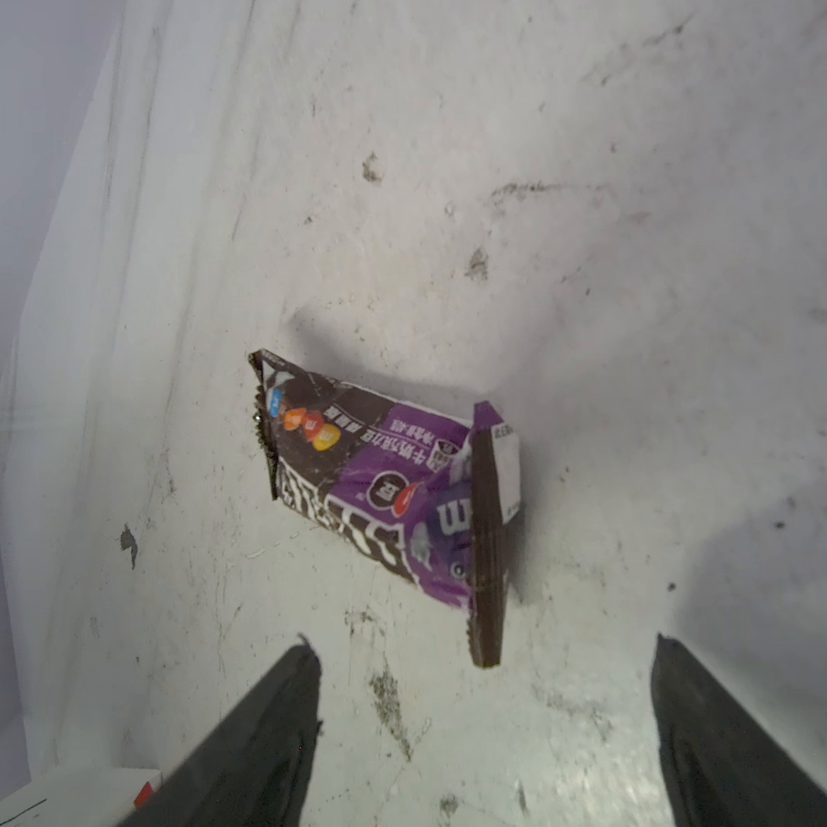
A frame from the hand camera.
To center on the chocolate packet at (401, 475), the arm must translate left.
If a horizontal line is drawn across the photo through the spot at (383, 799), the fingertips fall above it.
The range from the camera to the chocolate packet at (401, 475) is 5 inches.
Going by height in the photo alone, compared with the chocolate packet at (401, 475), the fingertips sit lower.
